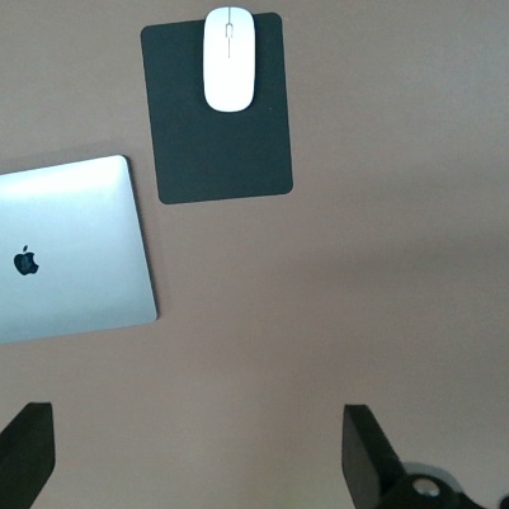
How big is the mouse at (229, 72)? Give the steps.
Real size ≈ 11.3 cm
Edges: (229, 6), (229, 112)
Size in the image = 112 − 6 = 106 px
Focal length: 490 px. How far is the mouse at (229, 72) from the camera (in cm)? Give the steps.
Distance from the camera = focal length × real size ÷ size in the image = 490 × 11.3 ÷ 106 = 52.2 cm
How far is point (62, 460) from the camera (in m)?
0.676
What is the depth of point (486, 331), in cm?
62.7
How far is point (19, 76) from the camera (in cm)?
58.3
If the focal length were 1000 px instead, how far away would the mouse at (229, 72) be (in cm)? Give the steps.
Distance from the camera = focal length × real size ÷ size in the image = 1000 × 11.3 ÷ 106 = 106.6 cm
